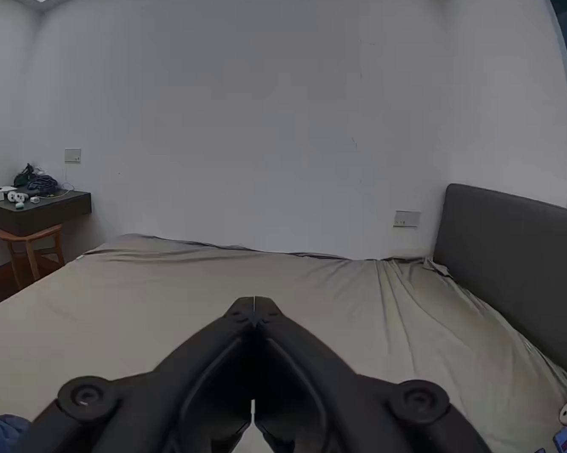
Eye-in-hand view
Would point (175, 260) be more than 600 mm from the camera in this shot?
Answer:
Yes
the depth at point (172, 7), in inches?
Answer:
36.4 in
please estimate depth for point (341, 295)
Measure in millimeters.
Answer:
987 mm
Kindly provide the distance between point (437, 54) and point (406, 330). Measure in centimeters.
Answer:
153.9 cm
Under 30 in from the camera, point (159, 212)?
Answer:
No
